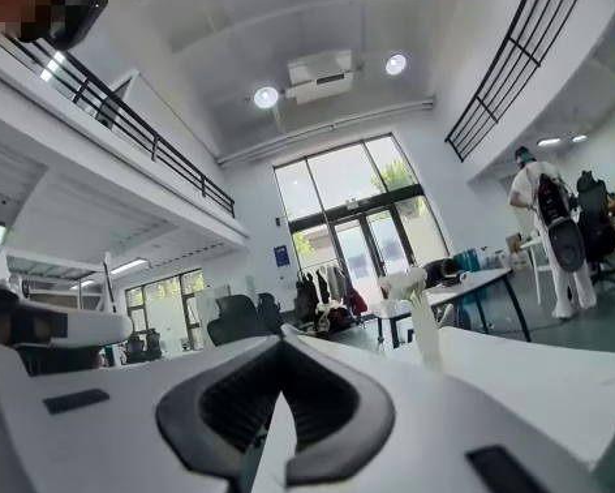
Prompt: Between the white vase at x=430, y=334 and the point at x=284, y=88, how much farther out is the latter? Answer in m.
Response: Around 3.46 metres

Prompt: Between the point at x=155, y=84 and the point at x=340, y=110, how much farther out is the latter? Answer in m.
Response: Around 2.39 metres

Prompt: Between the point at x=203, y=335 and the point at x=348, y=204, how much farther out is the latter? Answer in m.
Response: Around 0.90 metres

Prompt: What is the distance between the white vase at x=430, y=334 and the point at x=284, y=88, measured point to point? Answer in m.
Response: Around 5.48 metres

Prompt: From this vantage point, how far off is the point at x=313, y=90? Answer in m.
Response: Around 3.76 metres

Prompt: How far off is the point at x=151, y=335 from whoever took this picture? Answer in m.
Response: Around 4.09 metres

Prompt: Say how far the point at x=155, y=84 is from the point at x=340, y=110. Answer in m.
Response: Around 4.40 metres

